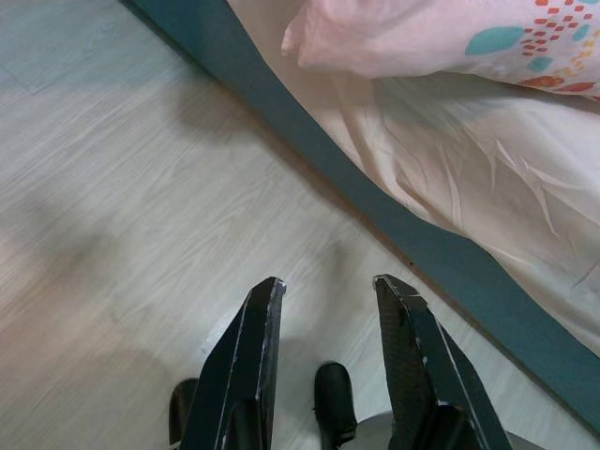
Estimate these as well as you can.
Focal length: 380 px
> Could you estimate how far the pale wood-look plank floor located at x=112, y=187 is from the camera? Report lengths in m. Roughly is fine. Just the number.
0.67
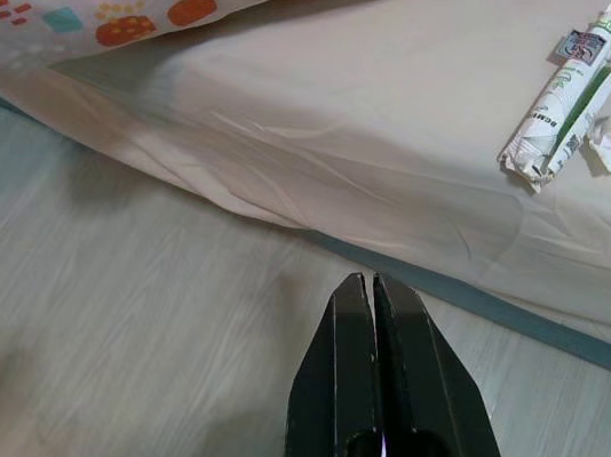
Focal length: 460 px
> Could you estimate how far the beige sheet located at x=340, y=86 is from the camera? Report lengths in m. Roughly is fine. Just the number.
0.31
